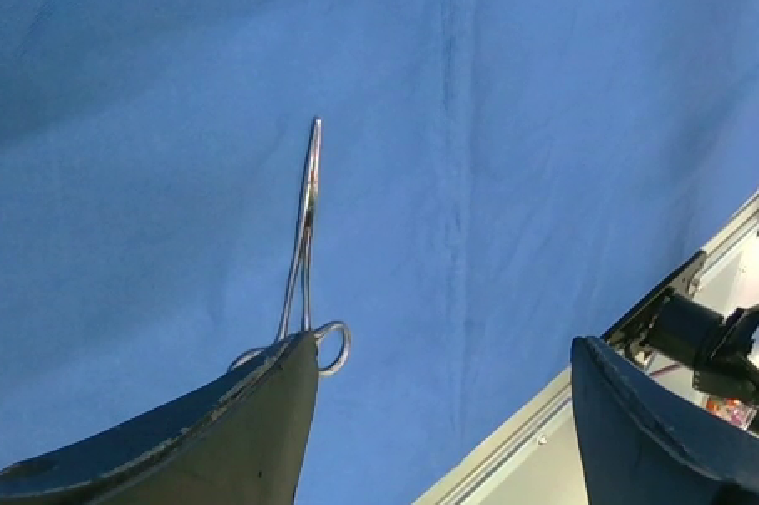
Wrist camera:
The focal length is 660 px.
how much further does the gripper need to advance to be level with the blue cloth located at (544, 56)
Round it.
Around 9 in forward.
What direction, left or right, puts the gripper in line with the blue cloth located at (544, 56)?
Right, judging by the image.
